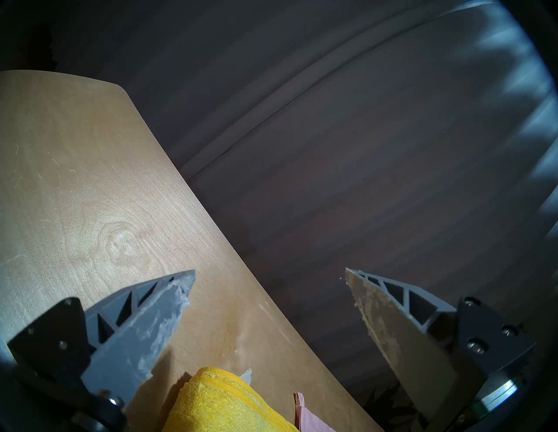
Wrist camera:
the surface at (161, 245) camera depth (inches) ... 10
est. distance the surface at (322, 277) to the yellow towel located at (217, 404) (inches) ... 35
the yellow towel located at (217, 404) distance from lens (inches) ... 6
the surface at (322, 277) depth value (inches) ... 39
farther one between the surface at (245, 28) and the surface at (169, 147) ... surface at (169, 147)
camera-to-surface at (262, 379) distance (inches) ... 11
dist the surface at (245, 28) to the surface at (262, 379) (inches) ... 43
